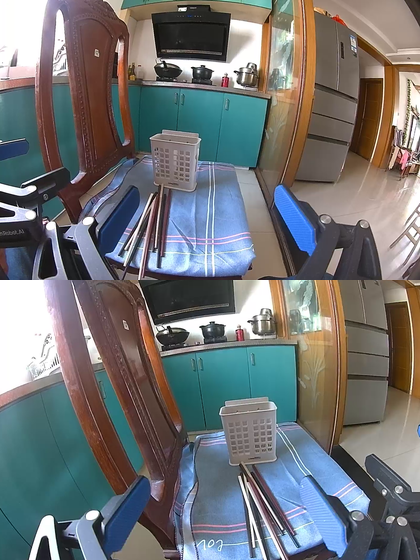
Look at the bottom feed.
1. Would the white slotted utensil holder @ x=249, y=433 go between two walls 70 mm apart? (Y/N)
N
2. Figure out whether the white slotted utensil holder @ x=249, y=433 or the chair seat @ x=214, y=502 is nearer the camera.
The chair seat
